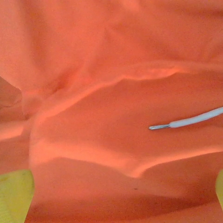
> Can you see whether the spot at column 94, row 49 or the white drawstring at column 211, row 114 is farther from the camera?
I think the spot at column 94, row 49.
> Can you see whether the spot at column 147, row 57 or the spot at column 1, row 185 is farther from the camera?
I think the spot at column 147, row 57.
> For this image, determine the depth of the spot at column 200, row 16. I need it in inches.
6.4 in from the camera.
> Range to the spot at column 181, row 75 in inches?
I'd estimate 6.7 in.
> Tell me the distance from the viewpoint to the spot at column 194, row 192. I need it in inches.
Its depth is about 6.8 in.
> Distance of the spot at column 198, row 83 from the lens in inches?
6.5 in from the camera.
